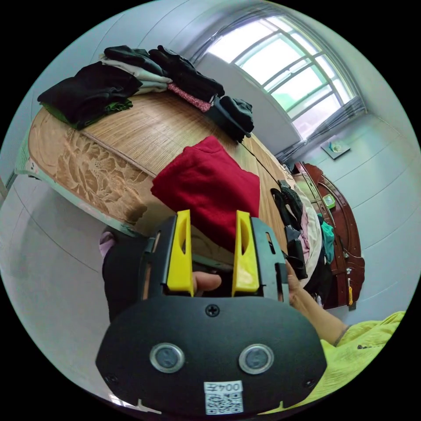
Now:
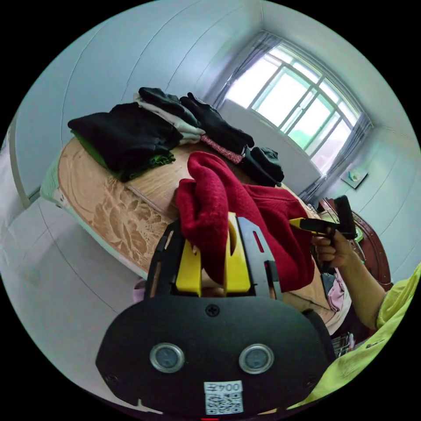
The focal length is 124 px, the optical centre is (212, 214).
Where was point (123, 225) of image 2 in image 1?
[78, 168]
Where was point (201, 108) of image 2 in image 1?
[169, 59]
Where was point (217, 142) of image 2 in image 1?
[184, 90]
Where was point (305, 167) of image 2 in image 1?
[284, 128]
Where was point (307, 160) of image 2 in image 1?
[288, 122]
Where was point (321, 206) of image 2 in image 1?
[296, 168]
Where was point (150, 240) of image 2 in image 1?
[99, 176]
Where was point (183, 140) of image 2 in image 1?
[145, 88]
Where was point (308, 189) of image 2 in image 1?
[286, 151]
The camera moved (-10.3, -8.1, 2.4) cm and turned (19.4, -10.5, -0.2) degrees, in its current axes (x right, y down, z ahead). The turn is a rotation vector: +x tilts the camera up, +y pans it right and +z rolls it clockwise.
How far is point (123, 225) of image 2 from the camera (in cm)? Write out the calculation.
Same point in image 1: (78, 168)
Lens distortion: too large to triangulate
Depth ~ 31.4 cm
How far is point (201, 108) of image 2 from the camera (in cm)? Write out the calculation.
Same point in image 1: (169, 59)
Lens distortion: too large to triangulate
Depth ~ 74.8 cm
